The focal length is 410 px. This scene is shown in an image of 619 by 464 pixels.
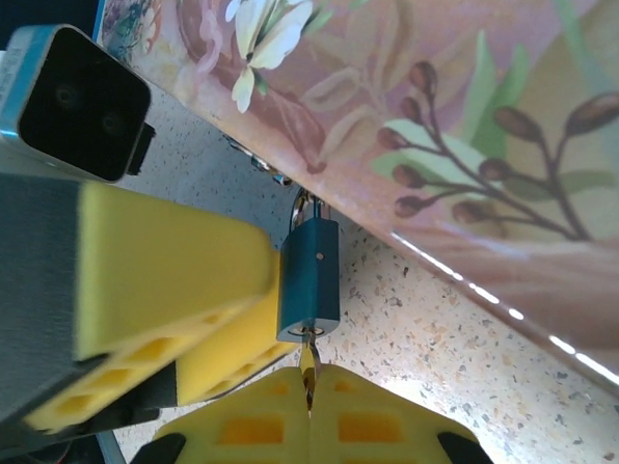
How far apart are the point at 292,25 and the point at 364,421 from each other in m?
0.071

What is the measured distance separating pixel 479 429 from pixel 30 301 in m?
0.124

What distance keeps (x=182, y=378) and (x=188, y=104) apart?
0.275 feet

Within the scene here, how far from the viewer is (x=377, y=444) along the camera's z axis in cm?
6.0

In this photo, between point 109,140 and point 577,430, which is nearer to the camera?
point 577,430

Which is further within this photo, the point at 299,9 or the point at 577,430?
the point at 577,430

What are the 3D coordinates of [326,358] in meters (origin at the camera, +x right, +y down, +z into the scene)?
(0.007, 0.053, 0.171)

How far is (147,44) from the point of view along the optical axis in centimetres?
12.3

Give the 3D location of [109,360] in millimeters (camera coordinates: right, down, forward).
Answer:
(-37, 24, 73)

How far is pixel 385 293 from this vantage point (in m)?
0.154

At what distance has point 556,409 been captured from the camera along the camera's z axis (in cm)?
10.9

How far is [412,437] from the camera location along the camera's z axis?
0.062m

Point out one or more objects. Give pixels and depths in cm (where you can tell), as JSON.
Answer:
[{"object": "tin", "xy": [458, 99]}, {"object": "padlock", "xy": [308, 275], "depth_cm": 10.0}, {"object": "key", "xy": [307, 366], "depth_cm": 8.8}]

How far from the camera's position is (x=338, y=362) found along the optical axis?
16.7 cm

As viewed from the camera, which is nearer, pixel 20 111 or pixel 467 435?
pixel 467 435

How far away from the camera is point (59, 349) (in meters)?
0.071

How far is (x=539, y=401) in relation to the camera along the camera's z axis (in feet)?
0.368

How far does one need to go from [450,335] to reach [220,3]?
11.7 centimetres
